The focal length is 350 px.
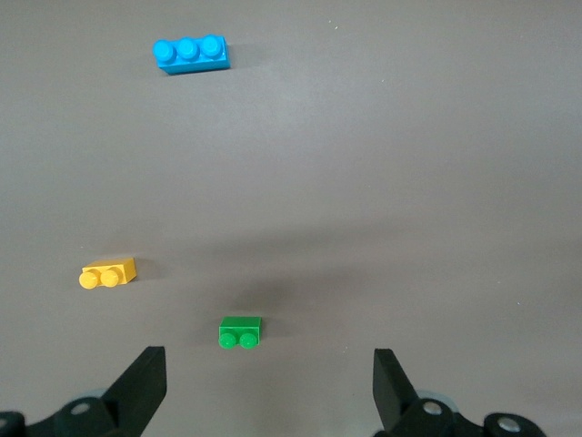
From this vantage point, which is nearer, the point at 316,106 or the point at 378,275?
the point at 316,106

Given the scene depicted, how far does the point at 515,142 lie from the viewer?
0.545 meters

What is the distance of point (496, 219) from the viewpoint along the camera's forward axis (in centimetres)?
56.7

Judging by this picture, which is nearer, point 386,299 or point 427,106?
point 427,106

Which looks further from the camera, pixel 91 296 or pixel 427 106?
pixel 91 296

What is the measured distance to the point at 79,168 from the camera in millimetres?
533

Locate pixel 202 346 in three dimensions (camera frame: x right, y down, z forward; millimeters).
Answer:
(-154, 208, 591)

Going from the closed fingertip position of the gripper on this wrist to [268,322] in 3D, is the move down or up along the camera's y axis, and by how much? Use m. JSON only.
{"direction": "down", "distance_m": 0.104}

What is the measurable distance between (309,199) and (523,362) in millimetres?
477

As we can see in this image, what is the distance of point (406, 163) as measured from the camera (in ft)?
1.795

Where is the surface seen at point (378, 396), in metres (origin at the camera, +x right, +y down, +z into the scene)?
(0.038, 0.077, 0.155)

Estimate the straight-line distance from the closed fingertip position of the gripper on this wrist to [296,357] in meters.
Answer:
0.467

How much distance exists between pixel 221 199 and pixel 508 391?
0.604 meters

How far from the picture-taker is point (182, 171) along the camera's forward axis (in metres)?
0.539

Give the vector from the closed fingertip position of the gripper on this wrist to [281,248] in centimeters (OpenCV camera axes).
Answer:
(-1.0, -2.2, 40.1)

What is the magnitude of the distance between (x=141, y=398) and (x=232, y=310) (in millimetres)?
465

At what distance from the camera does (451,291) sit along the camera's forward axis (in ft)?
1.926

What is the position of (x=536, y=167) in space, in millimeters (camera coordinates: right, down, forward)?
(383, -88, 553)

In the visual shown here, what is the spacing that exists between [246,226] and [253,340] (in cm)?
17.5

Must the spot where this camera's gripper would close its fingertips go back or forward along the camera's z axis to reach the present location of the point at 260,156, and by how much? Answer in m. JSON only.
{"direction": "forward", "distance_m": 0.375}

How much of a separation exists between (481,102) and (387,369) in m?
0.532

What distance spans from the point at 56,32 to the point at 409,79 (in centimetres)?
51.5

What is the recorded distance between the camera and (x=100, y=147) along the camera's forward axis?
0.528 meters

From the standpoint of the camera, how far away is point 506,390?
0.623 meters

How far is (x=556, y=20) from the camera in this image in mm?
516

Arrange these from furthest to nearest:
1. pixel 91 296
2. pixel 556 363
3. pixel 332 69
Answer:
pixel 556 363 → pixel 91 296 → pixel 332 69

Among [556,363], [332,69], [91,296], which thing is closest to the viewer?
[332,69]
